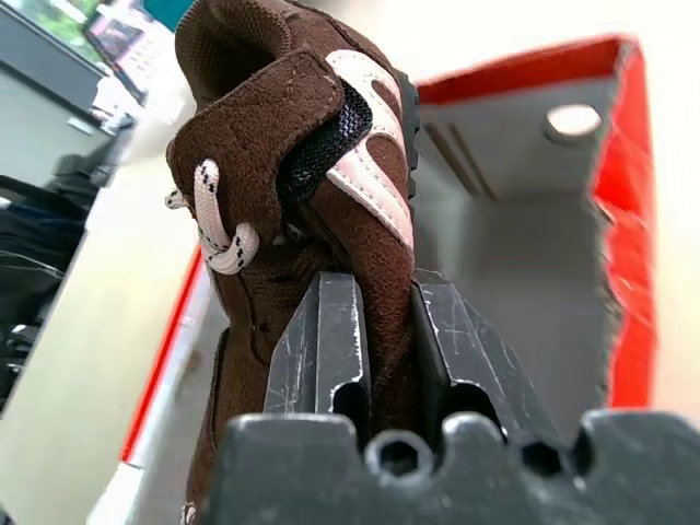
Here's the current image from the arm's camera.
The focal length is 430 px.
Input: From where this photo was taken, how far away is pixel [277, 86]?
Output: Roughly 91 millimeters
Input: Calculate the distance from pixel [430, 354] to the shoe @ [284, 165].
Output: Roughly 48 millimeters
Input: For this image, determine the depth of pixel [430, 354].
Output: Roughly 68 millimeters
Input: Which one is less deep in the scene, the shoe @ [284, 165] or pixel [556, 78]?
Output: The shoe @ [284, 165]
